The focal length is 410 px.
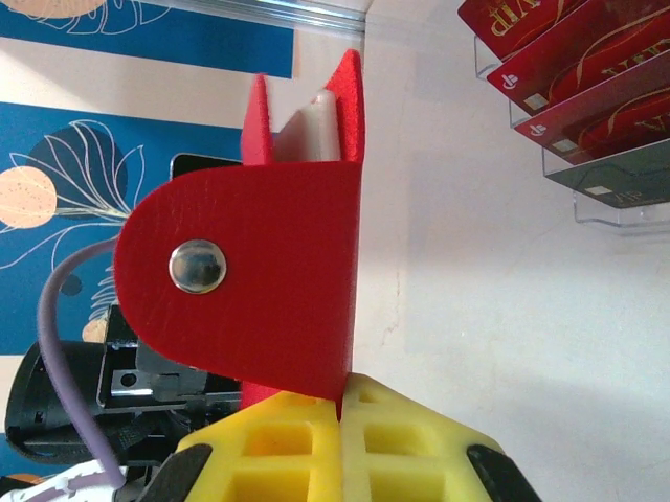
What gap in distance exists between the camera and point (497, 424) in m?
0.334

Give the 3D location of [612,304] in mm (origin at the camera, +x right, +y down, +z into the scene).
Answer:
(164, 31, 238)

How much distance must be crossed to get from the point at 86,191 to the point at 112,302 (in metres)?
0.193

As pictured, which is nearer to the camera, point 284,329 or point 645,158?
point 284,329

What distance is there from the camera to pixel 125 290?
0.250ft

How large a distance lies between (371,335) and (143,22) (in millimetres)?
670

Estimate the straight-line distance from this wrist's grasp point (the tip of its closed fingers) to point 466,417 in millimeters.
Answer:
332

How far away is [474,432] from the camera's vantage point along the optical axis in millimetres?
68

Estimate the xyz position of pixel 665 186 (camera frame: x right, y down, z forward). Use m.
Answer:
(0.158, -0.031, 0.194)

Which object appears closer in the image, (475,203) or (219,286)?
(219,286)

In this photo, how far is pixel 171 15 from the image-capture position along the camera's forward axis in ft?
2.400

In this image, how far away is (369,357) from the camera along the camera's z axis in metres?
0.655

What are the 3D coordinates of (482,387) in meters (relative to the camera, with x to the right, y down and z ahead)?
(0.130, 0.119, 0.357)

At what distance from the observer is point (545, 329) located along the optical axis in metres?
0.288

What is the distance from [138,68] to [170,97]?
0.234 feet

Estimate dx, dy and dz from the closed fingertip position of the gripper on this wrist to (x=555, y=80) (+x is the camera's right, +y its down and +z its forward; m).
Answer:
(0.103, -0.114, 0.098)

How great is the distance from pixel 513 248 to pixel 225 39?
2.205ft

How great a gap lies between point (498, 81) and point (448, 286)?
0.247m

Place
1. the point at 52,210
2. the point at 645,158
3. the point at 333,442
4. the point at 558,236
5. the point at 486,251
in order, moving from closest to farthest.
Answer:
1. the point at 333,442
2. the point at 645,158
3. the point at 558,236
4. the point at 486,251
5. the point at 52,210

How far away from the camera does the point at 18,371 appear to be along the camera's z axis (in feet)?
0.684

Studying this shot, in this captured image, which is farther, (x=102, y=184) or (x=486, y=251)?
(x=102, y=184)

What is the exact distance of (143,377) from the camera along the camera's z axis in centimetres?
16.8

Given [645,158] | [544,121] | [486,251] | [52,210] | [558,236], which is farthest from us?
[52,210]

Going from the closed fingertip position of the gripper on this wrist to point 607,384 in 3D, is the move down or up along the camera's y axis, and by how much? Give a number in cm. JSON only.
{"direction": "down", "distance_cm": 4.4}

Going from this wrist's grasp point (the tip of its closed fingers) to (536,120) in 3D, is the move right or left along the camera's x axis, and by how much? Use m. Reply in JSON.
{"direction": "right", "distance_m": 0.101}

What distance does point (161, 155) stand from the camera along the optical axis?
2.365ft

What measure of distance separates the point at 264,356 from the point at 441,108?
0.443 m
